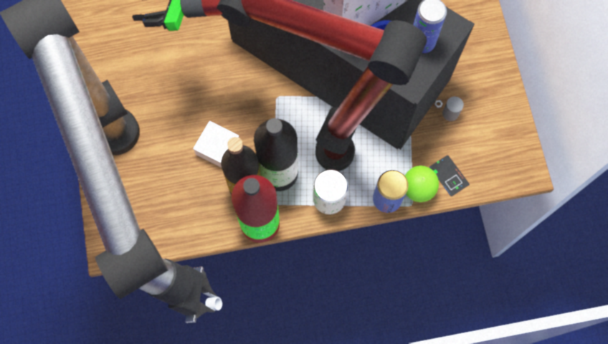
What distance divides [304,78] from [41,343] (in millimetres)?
1317

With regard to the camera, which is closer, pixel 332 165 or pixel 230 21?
pixel 230 21

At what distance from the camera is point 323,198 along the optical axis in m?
1.674

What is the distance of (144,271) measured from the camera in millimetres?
1281

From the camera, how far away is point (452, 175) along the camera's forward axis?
180.5 cm

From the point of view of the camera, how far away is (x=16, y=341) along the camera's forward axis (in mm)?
2501

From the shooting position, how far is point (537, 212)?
2.071 m

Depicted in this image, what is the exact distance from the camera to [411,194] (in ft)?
5.696

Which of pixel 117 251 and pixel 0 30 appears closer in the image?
pixel 117 251

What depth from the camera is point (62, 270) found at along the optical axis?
256.6 centimetres

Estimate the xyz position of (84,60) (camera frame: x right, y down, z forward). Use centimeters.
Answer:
(-39.1, -19.9, 141.4)

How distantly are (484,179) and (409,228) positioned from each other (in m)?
0.824

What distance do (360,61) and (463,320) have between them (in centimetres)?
123.5

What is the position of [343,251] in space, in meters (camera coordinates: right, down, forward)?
(0.130, 0.259, 2.585)

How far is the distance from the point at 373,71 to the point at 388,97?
1.205 ft

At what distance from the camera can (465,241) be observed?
2.595 m

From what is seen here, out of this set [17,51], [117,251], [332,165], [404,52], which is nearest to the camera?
[404,52]
